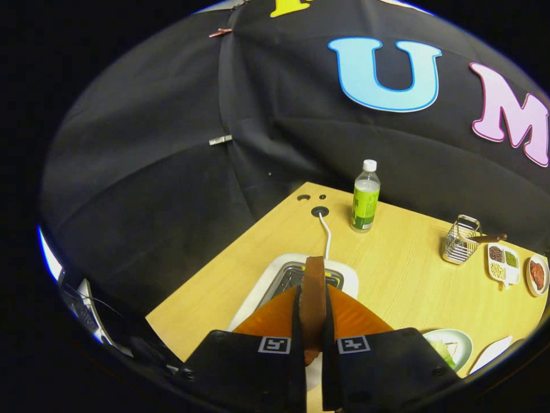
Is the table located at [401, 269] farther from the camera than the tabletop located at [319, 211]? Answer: nope
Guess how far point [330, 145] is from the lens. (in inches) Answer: 23.9 inches
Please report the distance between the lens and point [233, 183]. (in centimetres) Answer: 83.7 centimetres
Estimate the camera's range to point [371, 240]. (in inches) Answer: 17.3 inches
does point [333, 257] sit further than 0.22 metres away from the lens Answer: yep
